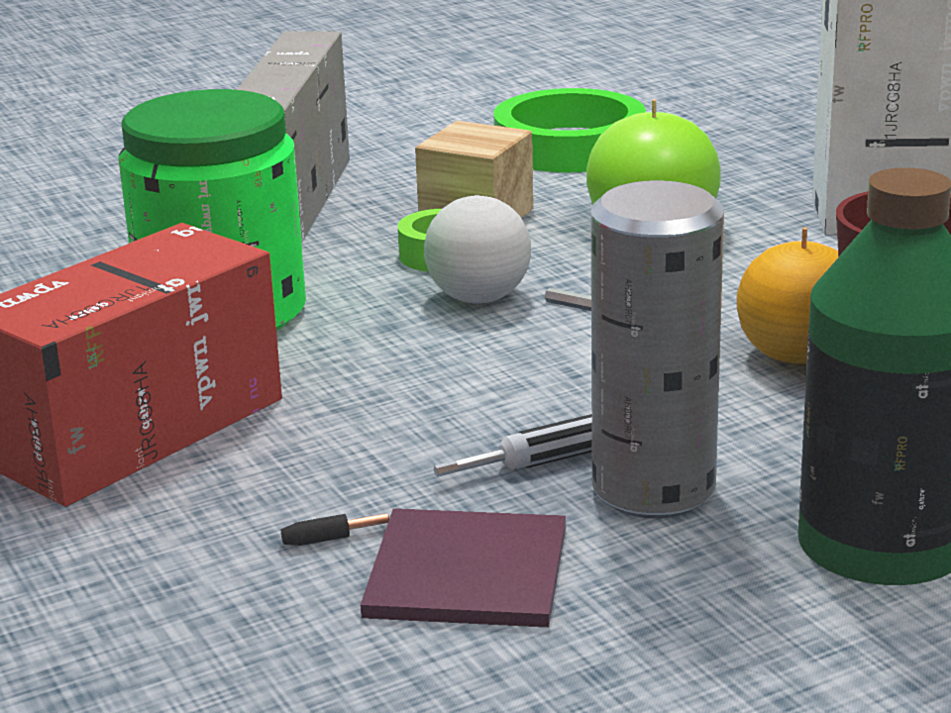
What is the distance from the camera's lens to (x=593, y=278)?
2.419 feet

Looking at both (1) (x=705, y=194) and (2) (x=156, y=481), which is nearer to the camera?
(1) (x=705, y=194)

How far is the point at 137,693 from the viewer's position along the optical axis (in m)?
0.668

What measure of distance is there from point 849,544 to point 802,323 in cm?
17.1

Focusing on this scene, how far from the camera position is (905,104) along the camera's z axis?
3.296ft

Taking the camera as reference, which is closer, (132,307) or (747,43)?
(132,307)

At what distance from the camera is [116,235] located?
107.6 centimetres

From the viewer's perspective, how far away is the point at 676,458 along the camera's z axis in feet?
2.465

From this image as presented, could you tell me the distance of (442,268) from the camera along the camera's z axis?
946 millimetres

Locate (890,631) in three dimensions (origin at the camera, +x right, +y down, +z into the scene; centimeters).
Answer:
(15.6, 10.4, 68.8)

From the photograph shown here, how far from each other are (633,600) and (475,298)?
0.279m

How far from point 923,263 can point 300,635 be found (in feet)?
0.894

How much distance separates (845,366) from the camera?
2.250 ft

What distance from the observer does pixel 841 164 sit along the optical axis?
1022 millimetres

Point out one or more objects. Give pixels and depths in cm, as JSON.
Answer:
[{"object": "plug", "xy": [326, 529], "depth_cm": 75.4}]

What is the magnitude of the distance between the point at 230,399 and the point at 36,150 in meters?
0.440

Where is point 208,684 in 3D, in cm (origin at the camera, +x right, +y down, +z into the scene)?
(-9.8, 12.1, 67.1)

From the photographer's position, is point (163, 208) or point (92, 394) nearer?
point (92, 394)
